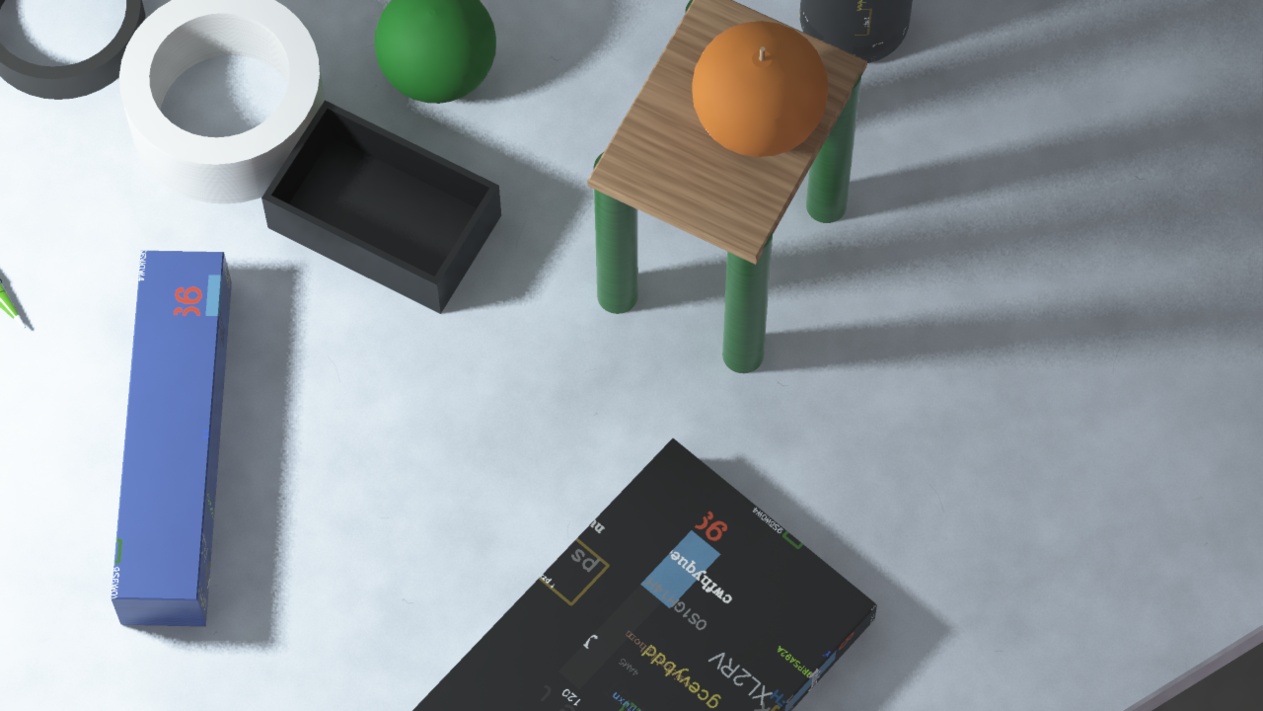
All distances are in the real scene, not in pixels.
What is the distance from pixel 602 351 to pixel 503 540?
12.0 centimetres

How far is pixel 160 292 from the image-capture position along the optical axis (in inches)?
77.16

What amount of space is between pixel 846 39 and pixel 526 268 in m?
0.216

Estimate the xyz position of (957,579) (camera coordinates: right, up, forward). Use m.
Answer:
(0.170, -0.117, 1.937)

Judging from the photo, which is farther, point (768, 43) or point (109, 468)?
point (109, 468)

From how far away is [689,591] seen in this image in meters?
1.910

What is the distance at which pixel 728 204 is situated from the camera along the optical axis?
1855 millimetres

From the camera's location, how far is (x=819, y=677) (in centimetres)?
191.0

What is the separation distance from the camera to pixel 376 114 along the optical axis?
80.63 inches

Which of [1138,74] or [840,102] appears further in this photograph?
[1138,74]

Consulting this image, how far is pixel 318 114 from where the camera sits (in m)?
2.006

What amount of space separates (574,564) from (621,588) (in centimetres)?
2.7

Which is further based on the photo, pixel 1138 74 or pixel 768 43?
pixel 1138 74

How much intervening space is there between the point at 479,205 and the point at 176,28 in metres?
0.195

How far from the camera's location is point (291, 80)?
200.2 centimetres

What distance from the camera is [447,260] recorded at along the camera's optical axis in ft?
6.466

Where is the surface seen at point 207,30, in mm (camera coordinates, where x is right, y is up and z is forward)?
(-232, 178, 2034)
